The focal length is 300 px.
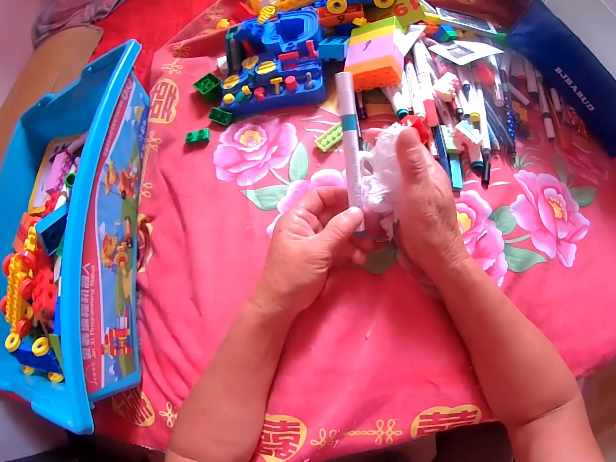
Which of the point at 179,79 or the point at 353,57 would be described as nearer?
the point at 353,57

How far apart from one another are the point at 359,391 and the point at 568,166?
36.8 cm

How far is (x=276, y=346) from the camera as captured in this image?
0.254 m

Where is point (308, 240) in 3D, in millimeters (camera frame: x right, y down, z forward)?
(0, 7, 235)

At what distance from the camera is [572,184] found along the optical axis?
0.262 metres

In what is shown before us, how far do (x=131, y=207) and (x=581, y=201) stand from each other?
1.780ft

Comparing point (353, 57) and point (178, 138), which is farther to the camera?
point (178, 138)

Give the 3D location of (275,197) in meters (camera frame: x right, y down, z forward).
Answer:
(-0.034, -0.035, 0.314)

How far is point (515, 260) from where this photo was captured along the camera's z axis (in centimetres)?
25.3

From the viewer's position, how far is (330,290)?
0.284 m

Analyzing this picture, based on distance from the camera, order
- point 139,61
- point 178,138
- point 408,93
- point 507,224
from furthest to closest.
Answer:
point 139,61, point 178,138, point 408,93, point 507,224

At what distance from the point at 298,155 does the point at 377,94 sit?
0.427ft

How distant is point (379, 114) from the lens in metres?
0.333

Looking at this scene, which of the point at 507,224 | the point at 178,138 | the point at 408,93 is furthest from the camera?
the point at 178,138

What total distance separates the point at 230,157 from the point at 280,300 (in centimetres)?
19.5

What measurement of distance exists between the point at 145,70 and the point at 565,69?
0.696 meters

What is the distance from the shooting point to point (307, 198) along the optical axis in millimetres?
261

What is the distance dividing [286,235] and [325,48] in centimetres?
24.1

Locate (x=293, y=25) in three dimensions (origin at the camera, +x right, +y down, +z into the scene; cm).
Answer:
(-2.9, -27.2, 33.5)

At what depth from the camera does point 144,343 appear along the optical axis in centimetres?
30.6

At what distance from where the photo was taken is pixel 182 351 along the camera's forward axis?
0.291m

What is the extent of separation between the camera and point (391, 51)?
0.303 metres
